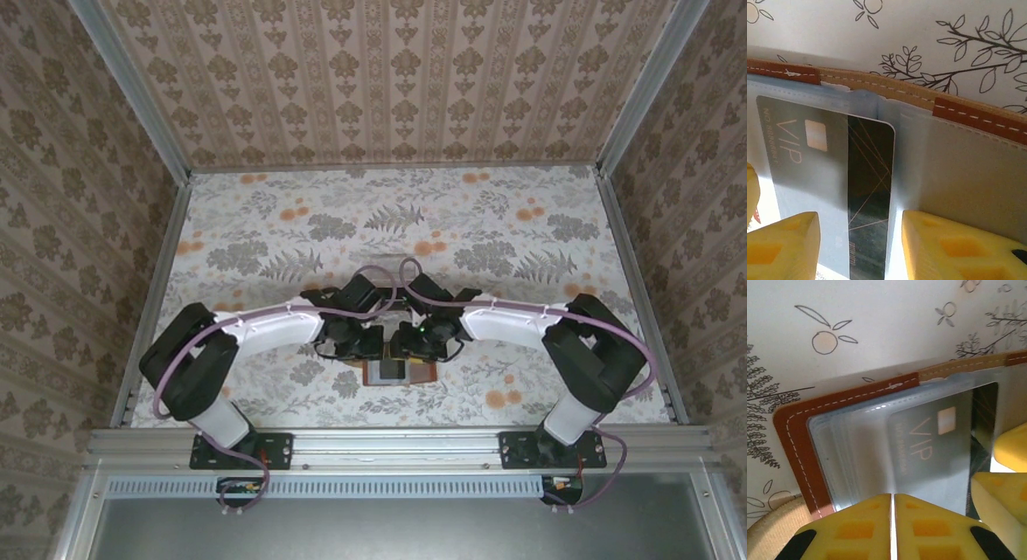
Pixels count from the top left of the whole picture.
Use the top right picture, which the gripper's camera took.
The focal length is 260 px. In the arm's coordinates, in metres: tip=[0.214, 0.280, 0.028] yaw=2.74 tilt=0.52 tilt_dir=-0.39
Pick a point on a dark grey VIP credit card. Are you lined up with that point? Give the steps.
Dark grey VIP credit card: pixel (823, 156)
Where the gripper would land: (868, 212)
Gap right in the image ≈ -0.019 m
Gap up in the image ≈ 0.019 m
Image right, in the arm's axes = (cos(yaw), sin(yaw)) = (cos(2.74), sin(2.74)) = (-0.920, 0.391)
Image up, in the arm's axes = (-sin(yaw), cos(yaw)) = (-0.391, -0.920)
Move = gap right * image right + gap up * image up = -0.019 * (-0.920, 0.391) + 0.019 * (-0.391, -0.920) = (0.010, -0.025) m
New position = tip + move = (0.214, 0.280) + (0.010, -0.025) = (0.224, 0.255) m
Length of the move = sqrt(0.010^2 + (-0.025)^2) = 0.027 m
Lined up (within 0.02 m)? 0.027 >= 0.02, so no
